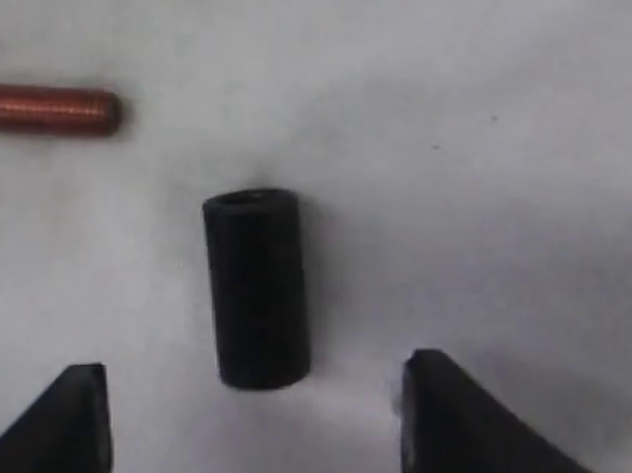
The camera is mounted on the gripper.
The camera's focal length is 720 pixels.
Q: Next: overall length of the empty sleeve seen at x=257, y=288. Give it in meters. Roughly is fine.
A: Maybe 0.04 meters.
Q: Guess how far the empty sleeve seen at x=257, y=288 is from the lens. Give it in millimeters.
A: Around 126 millimeters.
